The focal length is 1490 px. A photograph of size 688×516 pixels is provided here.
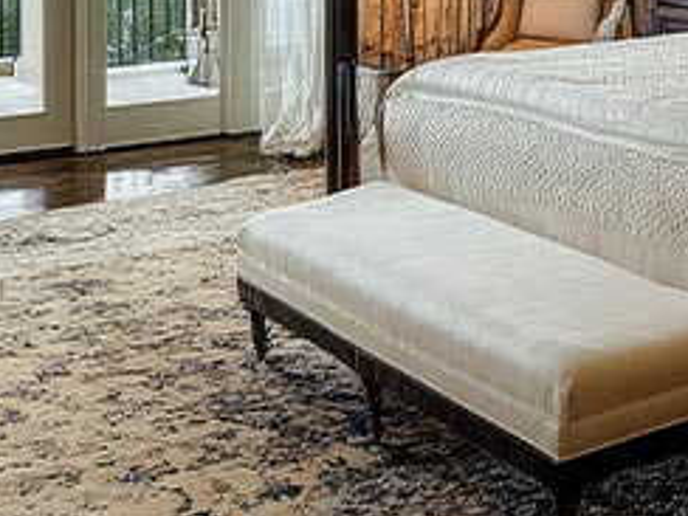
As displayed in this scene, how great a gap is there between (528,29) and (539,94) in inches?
116

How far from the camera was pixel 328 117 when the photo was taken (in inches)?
202

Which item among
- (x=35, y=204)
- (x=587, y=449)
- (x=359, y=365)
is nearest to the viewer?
(x=587, y=449)

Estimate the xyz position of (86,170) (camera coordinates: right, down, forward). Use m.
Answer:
(-1.17, -0.40, 6.87)

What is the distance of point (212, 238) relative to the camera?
5.60 meters

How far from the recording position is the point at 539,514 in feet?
10.3

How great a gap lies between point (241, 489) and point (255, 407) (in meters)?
0.52

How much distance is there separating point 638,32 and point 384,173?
2484 mm

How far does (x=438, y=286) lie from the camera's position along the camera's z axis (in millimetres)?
3266

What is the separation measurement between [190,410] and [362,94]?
283cm

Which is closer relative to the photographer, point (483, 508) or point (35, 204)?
point (483, 508)

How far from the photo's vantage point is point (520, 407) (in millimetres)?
2902

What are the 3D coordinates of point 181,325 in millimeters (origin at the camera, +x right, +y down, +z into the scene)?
(-481, 199, 4531)

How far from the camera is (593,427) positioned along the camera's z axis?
111 inches

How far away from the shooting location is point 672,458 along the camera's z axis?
3249 millimetres

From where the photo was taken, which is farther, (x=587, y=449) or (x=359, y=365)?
(x=359, y=365)

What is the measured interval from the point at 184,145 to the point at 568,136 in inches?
152

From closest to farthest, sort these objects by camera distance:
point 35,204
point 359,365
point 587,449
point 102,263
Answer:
point 587,449 < point 359,365 < point 102,263 < point 35,204

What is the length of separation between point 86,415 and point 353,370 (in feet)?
2.23

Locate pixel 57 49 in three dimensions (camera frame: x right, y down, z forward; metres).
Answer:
(-1.35, -0.99, 7.09)

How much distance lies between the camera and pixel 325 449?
3.53 metres

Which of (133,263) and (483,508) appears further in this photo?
(133,263)

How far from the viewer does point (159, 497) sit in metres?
3.28
